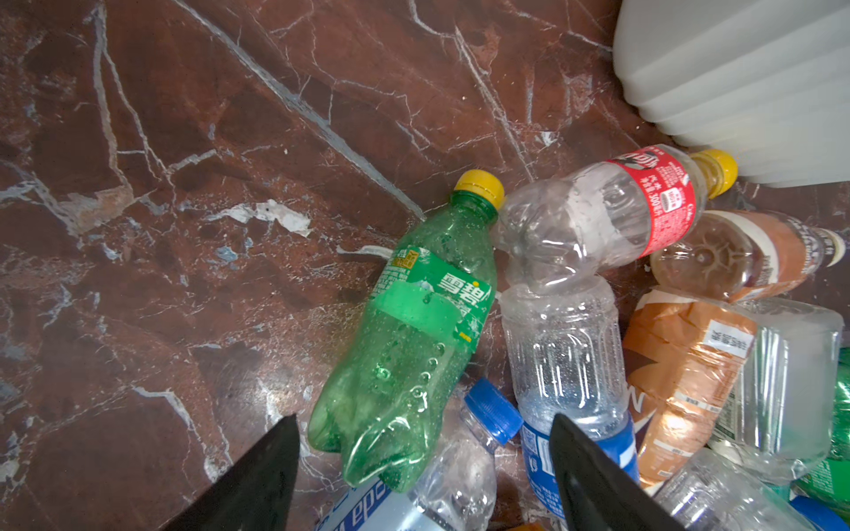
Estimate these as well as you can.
Query: Using a camera-centered coordinate system with x forward, y right, z up, where is the green bottle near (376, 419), in m?
Result: 0.129, -0.020, -0.063
Query: What would the coordinates of the blue label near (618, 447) be in the camera's reference frame (x forward, y right, z up), in m?
Result: 0.154, 0.101, -0.088
